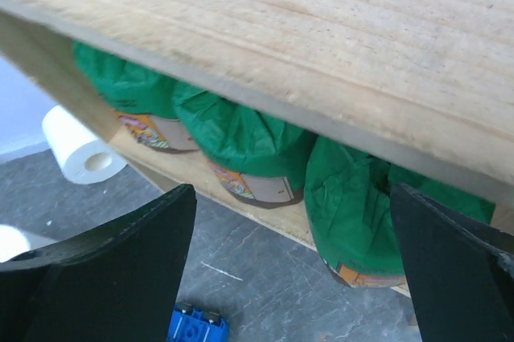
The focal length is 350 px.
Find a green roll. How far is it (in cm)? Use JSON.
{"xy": [351, 177], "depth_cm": 19.8}
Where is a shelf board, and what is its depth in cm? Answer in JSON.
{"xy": [182, 167], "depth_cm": 34.5}
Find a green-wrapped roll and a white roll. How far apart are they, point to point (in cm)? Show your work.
Green-wrapped roll: at (256, 147), depth ~ 21.7 cm
White roll: at (90, 163), depth ~ 54.9 cm
Gap in the image plane ~ 30.3 cm
Depth gap = 54.9 - 21.7 = 33.2 cm
Distance = sqrt(gap in the image plane**2 + depth gap**2) = sqrt(30.3**2 + 33.2**2) = 44.9 cm
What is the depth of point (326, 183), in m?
0.199
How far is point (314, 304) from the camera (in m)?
0.471
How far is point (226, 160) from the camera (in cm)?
22.3
